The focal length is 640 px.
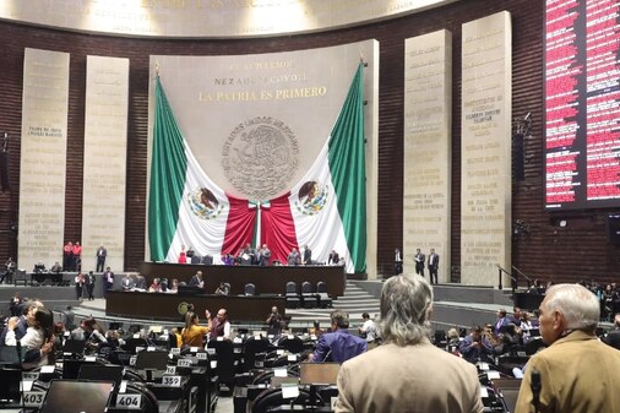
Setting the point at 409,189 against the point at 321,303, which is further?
the point at 409,189

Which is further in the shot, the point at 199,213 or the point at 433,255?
the point at 199,213

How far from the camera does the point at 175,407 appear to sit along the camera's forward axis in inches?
164

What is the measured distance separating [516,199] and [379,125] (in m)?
4.79

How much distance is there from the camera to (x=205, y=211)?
19767 millimetres

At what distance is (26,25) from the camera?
1926cm

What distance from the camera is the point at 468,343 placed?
829cm

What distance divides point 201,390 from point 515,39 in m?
12.8

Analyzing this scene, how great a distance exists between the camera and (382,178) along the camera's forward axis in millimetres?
18599

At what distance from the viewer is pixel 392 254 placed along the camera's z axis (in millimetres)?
18272

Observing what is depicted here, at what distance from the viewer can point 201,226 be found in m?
19.7

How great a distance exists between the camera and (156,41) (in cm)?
2072

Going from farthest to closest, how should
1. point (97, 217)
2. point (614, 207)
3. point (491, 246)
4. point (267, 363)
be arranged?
point (97, 217) > point (491, 246) > point (614, 207) > point (267, 363)

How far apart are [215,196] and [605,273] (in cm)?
1120

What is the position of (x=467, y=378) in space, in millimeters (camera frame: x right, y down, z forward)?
(444, 485, 1807)

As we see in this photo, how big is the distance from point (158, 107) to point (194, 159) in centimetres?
198

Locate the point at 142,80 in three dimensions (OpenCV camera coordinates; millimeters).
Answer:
(-5362, -4034, 20426)

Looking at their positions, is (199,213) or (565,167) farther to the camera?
(199,213)

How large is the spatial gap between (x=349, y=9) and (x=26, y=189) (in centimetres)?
1099

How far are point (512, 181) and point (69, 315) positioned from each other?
10.7m

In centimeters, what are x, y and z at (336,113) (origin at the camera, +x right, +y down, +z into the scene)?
(78, -278, 1929)

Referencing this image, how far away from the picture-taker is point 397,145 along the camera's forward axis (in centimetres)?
1841

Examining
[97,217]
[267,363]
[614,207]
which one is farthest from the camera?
[97,217]
